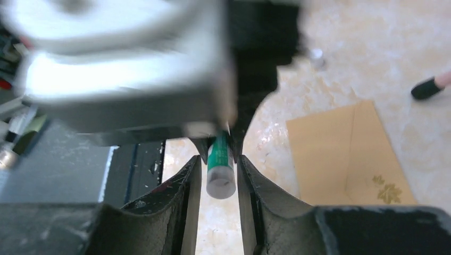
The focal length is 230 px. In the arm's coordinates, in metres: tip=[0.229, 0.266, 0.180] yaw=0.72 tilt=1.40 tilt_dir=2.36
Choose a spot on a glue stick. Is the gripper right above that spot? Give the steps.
Glue stick: at (221, 187)
Going straight down, the gripper lands at: (271, 208)
Offset right in the picture ≈ -0.003 m
Offset up in the picture ≈ -0.014 m, after correcting for the viewing angle (in raw pixels, the point is above the landing spot)
Picture right, in the arm's axes = (cos(yaw), sin(yaw)) = (cos(0.72), sin(0.72)) = (0.752, 0.659)
Picture up, in the arm's axes = (-sin(yaw), cos(yaw)) = (-0.659, 0.752)
Move = offset right × picture right + offset up × picture up = -0.003 × (0.752, 0.659) + (-0.014) × (-0.659, 0.752) = (0.007, -0.013) m
New position = tip + move = (0.229, 0.266) + (0.007, -0.013) = (0.236, 0.253) m
Distance to move = √(0.007² + (-0.013)²) = 0.015 m
Lined up (within 0.02 m)? 0.015 < 0.02, so yes
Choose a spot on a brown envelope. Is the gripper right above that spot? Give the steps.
Brown envelope: at (350, 172)
Going straight down, the gripper lands at: (271, 208)
Offset right in the picture ≈ 0.096 m
Offset up in the picture ≈ 0.032 m
Picture right, in the arm's axes = (cos(yaw), sin(yaw)) = (cos(0.72), sin(0.72)) = (0.752, 0.659)
Picture up, in the arm's axes = (-sin(yaw), cos(yaw)) = (-0.659, 0.752)
Move = offset right × picture right + offset up × picture up = 0.096 × (0.752, 0.659) + 0.032 × (-0.659, 0.752) = (0.051, 0.087) m
New position = tip + move = (0.229, 0.266) + (0.051, 0.087) = (0.280, 0.353) m
Distance to move = √(0.051² + 0.087²) = 0.101 m
Lined up (within 0.02 m)? 0.101 ≥ 0.02, so no
